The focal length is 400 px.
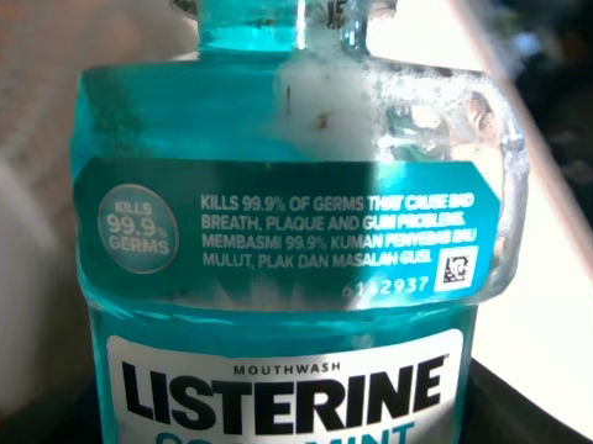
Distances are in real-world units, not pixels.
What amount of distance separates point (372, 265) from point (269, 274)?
15 mm

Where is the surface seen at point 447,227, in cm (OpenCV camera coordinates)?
(2.3, 0.1, 6.1)

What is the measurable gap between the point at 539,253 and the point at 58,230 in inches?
23.53

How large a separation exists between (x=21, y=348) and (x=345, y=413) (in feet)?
1.197

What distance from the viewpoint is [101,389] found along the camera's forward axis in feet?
0.216

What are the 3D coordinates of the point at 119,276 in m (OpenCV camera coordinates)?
(-0.027, 0.008, 0.060)

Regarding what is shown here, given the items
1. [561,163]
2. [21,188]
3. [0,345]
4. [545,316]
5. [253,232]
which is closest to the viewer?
[253,232]

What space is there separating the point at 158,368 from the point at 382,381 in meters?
0.035

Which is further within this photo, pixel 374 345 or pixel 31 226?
pixel 31 226

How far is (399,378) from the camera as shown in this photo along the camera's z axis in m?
0.064

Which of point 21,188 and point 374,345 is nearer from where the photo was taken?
point 374,345

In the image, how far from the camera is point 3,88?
11.90 inches

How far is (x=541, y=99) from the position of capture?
514 mm

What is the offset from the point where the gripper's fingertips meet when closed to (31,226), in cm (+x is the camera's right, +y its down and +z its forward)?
(-24.6, -3.0, 27.1)

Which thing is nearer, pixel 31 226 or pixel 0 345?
pixel 0 345

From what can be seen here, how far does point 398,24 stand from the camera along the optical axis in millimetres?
501

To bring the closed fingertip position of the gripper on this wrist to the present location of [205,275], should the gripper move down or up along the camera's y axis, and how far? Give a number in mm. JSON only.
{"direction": "up", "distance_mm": 26}

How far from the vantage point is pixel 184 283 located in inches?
2.28

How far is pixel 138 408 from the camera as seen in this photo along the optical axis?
62 millimetres

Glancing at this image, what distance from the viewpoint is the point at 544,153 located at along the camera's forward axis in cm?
52.8

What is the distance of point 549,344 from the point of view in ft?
2.071

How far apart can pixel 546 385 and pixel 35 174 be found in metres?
0.783

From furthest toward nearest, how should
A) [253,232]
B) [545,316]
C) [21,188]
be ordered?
[545,316] > [21,188] > [253,232]

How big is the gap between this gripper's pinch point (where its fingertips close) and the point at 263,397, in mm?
36

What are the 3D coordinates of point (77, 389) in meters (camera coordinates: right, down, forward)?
(-0.040, 0.031, 0.071)

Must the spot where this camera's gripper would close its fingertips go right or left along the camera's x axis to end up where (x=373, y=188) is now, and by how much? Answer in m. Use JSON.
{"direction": "right", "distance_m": 0.017}
